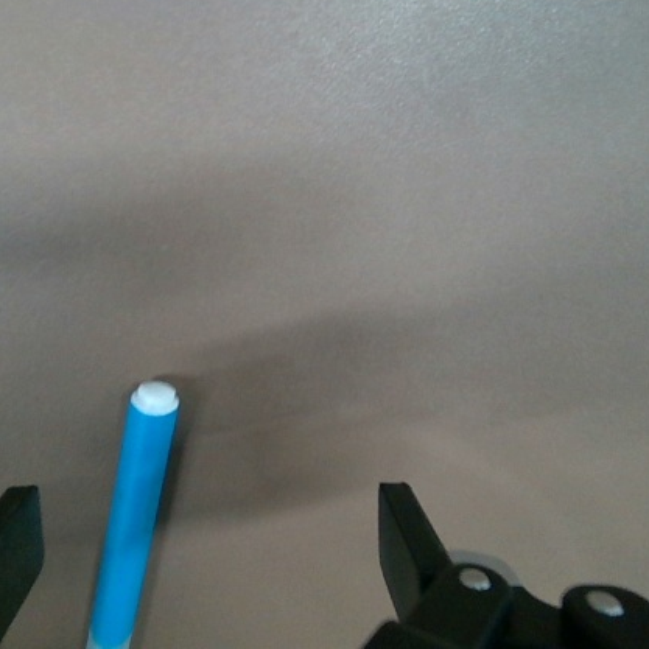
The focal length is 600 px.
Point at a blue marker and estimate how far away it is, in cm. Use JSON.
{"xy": [140, 508], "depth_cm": 20.1}
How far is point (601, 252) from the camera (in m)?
0.19
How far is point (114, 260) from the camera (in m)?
0.19
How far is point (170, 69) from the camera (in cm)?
17.8
